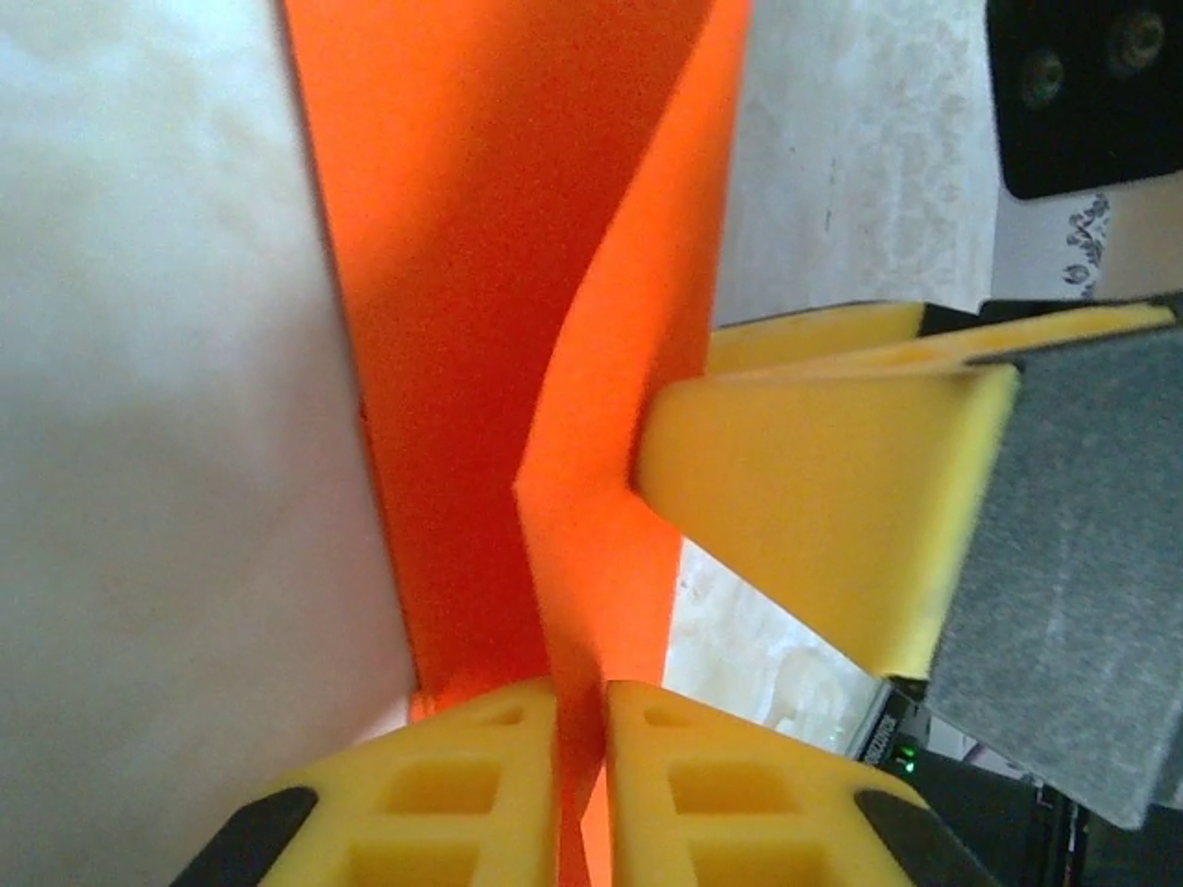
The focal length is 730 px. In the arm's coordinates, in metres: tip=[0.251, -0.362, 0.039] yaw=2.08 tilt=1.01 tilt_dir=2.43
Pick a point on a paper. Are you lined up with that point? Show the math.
Paper: at (464, 278)
Where the gripper would land if it went straight down: (585, 715)
Gap right in the picture ≈ -0.005 m
Gap up in the picture ≈ 0.055 m
Picture right, in the arm's axes = (cos(yaw), sin(yaw)) = (cos(2.08), sin(2.08)) = (-0.487, 0.873)
Picture up, in the arm's axes = (-sin(yaw), cos(yaw)) = (-0.873, -0.487)
Move = gap right * picture right + gap up * picture up = -0.005 * (-0.487, 0.873) + 0.055 * (-0.873, -0.487) = (-0.046, -0.031) m
Goal = tip + move = (0.251, -0.362) + (-0.046, -0.031) = (0.205, -0.393) m
Distance to move = sqrt((-0.046)^2 + (-0.031)^2) = 0.055 m
Lined up (within 0.02 m)? 0.055 >= 0.02, so no
